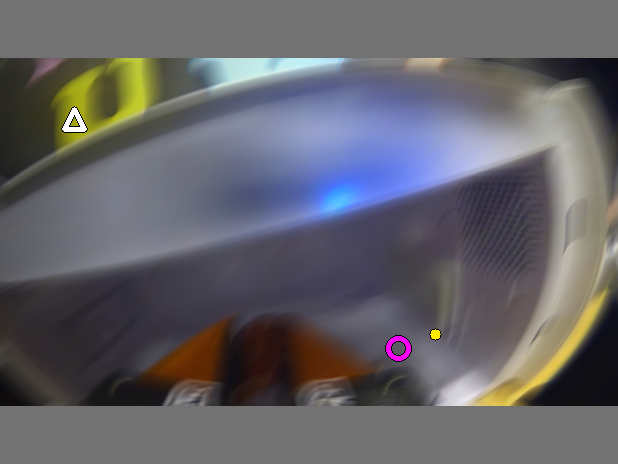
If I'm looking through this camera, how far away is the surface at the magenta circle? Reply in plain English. 19.6 cm.
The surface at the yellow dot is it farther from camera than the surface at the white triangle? no
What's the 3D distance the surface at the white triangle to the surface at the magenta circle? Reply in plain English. Approximately 77.3 cm.
